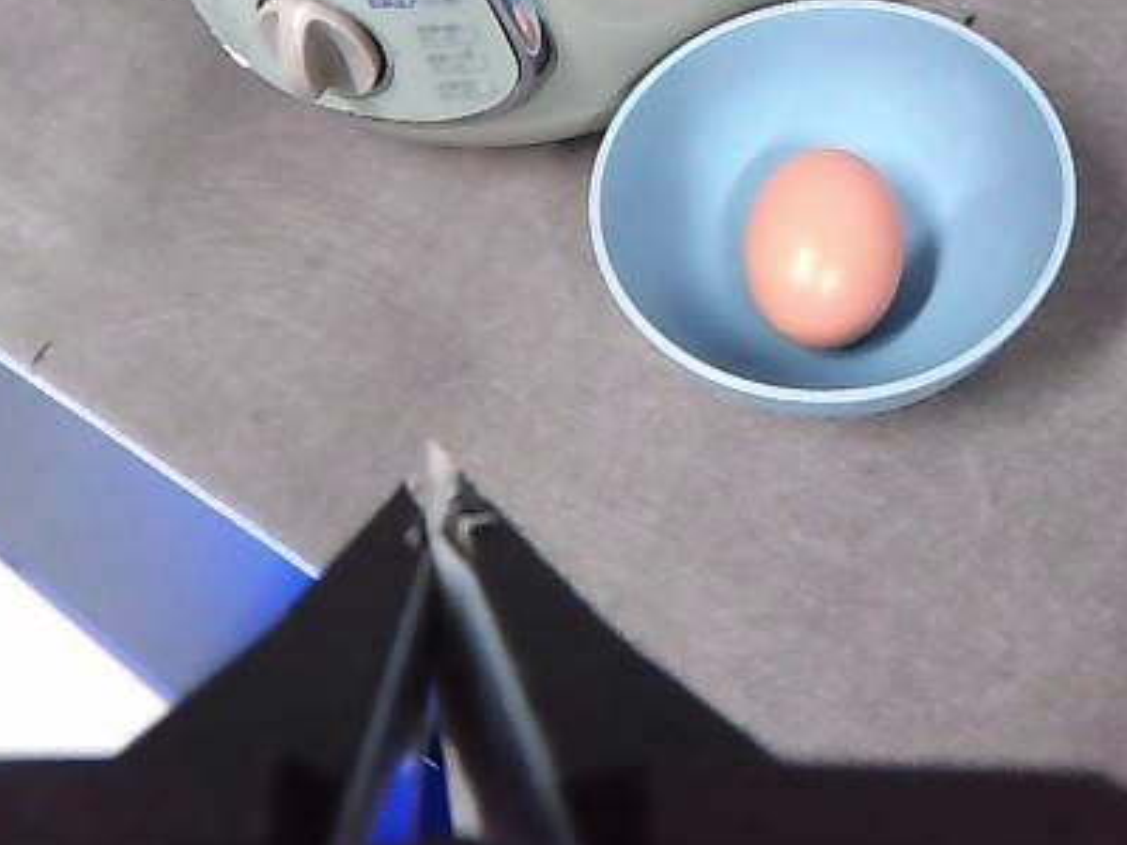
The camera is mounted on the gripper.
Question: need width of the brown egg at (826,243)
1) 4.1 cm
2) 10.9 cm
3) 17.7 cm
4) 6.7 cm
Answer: 1)

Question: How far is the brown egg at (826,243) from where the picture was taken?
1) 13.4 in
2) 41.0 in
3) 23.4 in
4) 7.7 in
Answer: 1)

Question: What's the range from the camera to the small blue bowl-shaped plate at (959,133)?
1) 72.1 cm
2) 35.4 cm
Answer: 2)

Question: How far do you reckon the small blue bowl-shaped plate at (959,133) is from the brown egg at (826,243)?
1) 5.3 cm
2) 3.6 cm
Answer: 1)

